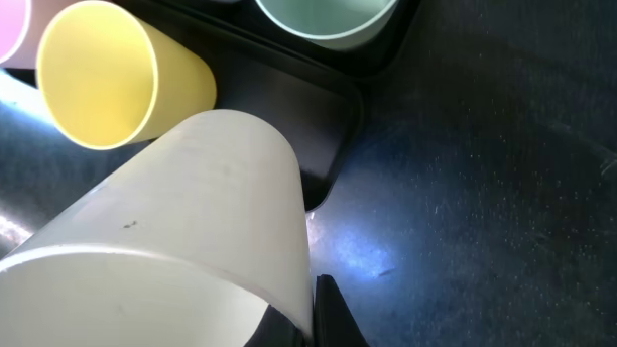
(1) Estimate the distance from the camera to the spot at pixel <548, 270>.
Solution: It's 8.6 inches away.
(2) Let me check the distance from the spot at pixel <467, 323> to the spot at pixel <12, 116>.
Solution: About 16.1 inches apart.
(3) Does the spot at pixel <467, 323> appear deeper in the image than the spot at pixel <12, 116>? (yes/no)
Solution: no
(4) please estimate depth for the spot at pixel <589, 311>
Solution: It's roughly 8.6 inches from the lens.
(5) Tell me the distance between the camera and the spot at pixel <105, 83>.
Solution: The camera is 8.0 inches from the spot at pixel <105, 83>.
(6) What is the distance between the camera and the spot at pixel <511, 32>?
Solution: Roughly 8.0 inches from the viewpoint.
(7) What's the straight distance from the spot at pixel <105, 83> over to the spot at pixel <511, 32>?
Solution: roughly 9.9 inches
